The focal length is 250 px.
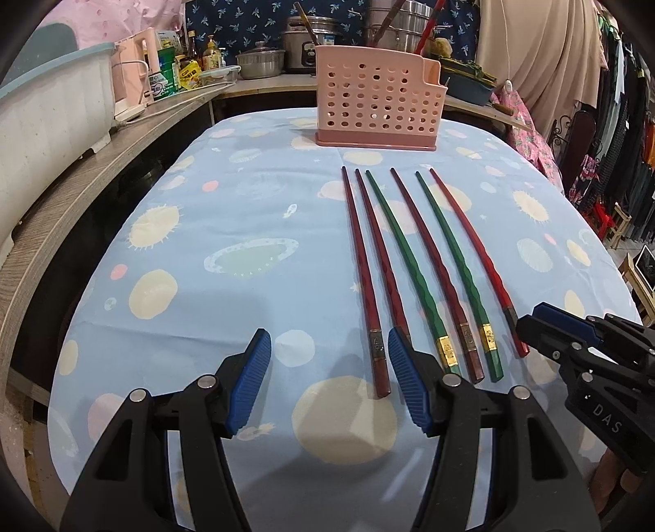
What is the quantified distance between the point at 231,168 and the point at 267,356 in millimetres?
252

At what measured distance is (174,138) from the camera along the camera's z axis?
0.49m

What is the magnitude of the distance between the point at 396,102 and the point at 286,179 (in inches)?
7.38

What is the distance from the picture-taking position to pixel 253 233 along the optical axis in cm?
20.5

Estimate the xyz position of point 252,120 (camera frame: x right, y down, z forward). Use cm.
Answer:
(-15.1, -29.0, 42.8)

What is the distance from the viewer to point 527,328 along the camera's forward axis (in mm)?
120

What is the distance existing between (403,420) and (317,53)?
37.0 centimetres

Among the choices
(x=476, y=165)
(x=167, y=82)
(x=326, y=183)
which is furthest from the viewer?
(x=167, y=82)

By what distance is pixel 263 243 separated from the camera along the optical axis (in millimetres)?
197

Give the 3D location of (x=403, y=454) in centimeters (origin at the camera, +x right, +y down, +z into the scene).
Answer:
(3.9, 9.8, 9.9)

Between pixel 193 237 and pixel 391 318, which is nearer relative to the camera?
pixel 391 318

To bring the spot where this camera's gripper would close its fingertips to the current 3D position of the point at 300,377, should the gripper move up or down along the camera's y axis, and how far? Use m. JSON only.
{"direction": "down", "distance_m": 0.027}

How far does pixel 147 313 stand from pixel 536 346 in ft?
0.88

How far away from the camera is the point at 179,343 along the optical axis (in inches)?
5.40

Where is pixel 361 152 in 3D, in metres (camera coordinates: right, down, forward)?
(0.045, -0.151, 0.311)

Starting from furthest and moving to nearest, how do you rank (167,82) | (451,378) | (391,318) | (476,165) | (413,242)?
(167,82)
(476,165)
(413,242)
(391,318)
(451,378)

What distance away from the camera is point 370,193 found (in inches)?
9.65

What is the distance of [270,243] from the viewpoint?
0.644 ft

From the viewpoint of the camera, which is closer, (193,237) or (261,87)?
(193,237)

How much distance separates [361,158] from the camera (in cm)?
29.8

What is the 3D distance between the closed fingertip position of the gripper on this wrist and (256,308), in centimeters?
5.4

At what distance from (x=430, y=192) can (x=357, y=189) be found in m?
0.08

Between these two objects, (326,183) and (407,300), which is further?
(326,183)

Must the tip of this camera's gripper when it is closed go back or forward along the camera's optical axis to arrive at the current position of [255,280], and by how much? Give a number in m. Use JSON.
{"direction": "forward", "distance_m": 0.042}

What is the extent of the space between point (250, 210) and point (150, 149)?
468 mm

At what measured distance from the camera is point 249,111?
2.165 feet

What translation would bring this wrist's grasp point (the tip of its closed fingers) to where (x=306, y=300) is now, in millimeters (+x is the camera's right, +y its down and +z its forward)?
(-14, -12, 33)
